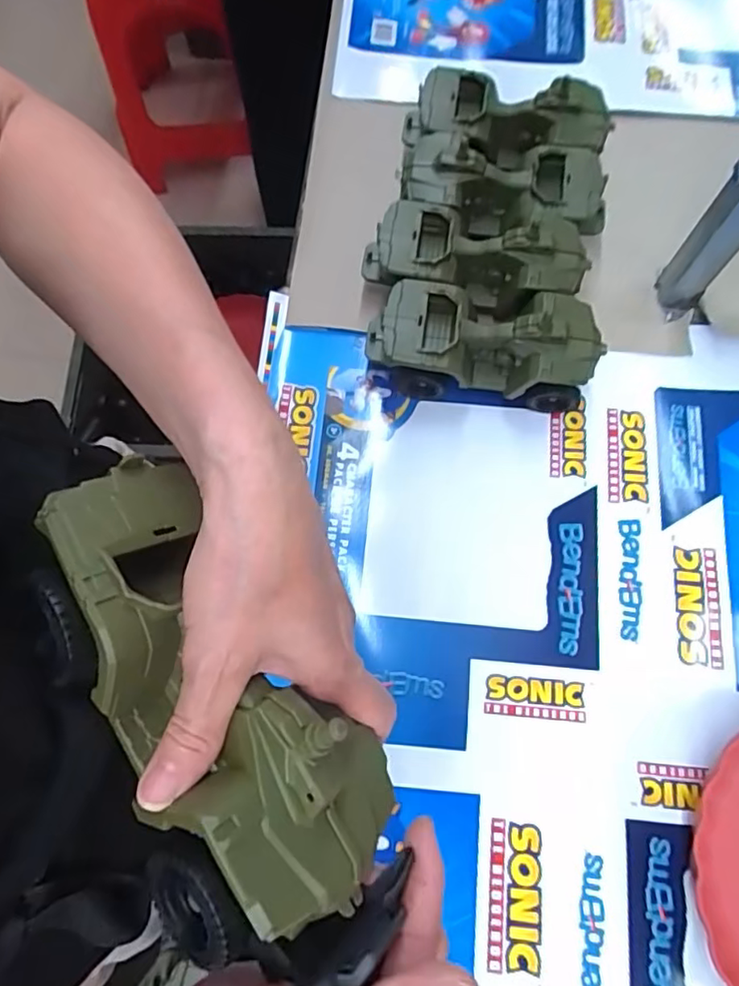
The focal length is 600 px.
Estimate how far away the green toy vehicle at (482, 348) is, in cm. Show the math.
Edges: (368, 331), (602, 356)
Real size ≈ 20.3 cm
Size in the image = √((602 − 368)² + (356 − 331)²) = 235 px
Depth = focal length × real size ÷ size in the image = 600 × 20.3 ÷ 235 = 51.8 cm
